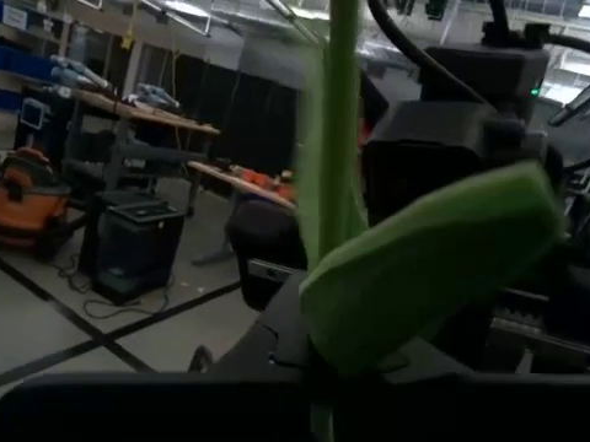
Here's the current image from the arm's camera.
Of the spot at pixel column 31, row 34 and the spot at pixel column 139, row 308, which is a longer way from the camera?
spot at pixel column 31, row 34
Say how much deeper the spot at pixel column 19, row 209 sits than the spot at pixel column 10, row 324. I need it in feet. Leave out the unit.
1.5
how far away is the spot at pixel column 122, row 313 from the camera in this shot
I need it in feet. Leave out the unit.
7.4
